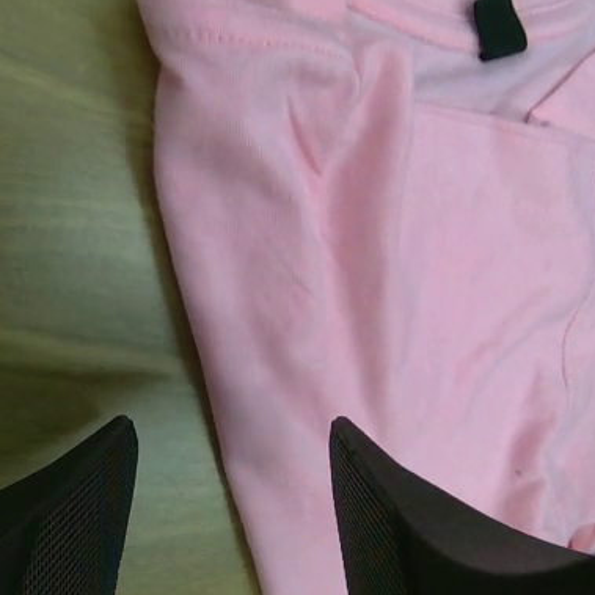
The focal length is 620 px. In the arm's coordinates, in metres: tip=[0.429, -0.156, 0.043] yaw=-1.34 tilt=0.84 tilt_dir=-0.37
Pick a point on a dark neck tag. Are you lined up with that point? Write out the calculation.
Dark neck tag: pixel (496, 21)
Going straight down, the gripper lands at: (183, 406)
Error right in the image ~ 0.109 m
Error up in the image ~ 0.112 m
Image right, in the arm's axes = (cos(yaw), sin(yaw)) = (cos(-1.34), sin(-1.34)) = (0.229, -0.973)
Image up, in the arm's axes = (-sin(yaw), cos(yaw)) = (0.973, 0.229)
Move = error right * image right + error up * image up = 0.109 * (0.229, -0.973) + 0.112 * (0.973, 0.229) = (0.134, -0.080) m
Goal = tip + move = (0.429, -0.156) + (0.134, -0.080) = (0.563, -0.236) m
Length of the move = sqrt(0.134**2 + (-0.080)**2) = 0.156 m
Lined up (within 0.02 m)? 0.156 >= 0.02, so no
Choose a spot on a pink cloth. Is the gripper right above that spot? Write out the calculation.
Pink cloth: pixel (434, 245)
Going straight down, the gripper lands at: (183, 406)
Error right in the image ~ 0.090 m
Error up in the image ~ 0.042 m
Image right, in the arm's axes = (cos(yaw), sin(yaw)) = (cos(-1.34), sin(-1.34)) = (0.229, -0.973)
Image up, in the arm's axes = (-sin(yaw), cos(yaw)) = (0.973, 0.229)
Move = error right * image right + error up * image up = 0.090 * (0.229, -0.973) + 0.042 * (0.973, 0.229) = (0.061, -0.078) m
Goal = tip + move = (0.429, -0.156) + (0.061, -0.078) = (0.490, -0.234) m
Length of the move = sqrt(0.061**2 + (-0.078)**2) = 0.099 m
Lined up (within 0.02 m)? 0.099 >= 0.02, so no
